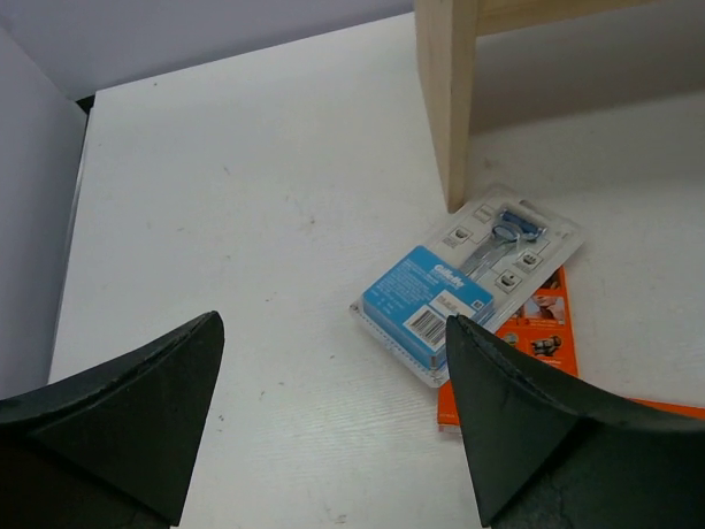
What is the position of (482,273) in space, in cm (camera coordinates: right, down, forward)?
(11.0, 0.7, 38.2)

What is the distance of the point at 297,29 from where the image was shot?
592 mm

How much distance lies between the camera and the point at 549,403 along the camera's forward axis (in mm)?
76

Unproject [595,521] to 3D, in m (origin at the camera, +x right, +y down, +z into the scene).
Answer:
(0.034, 0.036, 0.063)

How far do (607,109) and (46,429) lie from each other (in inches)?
21.17

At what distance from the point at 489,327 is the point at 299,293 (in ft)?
0.600

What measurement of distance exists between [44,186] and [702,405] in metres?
0.712

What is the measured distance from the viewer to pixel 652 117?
0.451 m

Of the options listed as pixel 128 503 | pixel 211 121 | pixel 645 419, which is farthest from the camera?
pixel 211 121

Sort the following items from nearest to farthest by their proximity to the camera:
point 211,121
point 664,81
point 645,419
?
point 645,419
point 664,81
point 211,121

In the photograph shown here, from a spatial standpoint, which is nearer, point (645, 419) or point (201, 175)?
point (645, 419)

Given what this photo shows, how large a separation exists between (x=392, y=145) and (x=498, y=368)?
16.78 inches

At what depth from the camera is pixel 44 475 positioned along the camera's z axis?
6.4 cm

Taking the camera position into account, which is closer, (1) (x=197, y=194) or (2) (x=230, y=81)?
(1) (x=197, y=194)

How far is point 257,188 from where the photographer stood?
19.87 inches

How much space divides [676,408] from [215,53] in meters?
0.641

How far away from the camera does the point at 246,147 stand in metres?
0.532

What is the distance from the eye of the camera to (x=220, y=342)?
14.9 centimetres

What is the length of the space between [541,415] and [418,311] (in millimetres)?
276

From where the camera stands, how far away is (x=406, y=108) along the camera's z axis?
514mm

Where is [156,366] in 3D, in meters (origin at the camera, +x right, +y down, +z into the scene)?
(-0.043, 0.023, 0.099)

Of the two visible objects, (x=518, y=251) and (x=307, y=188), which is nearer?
(x=518, y=251)

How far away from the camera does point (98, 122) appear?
0.600 m
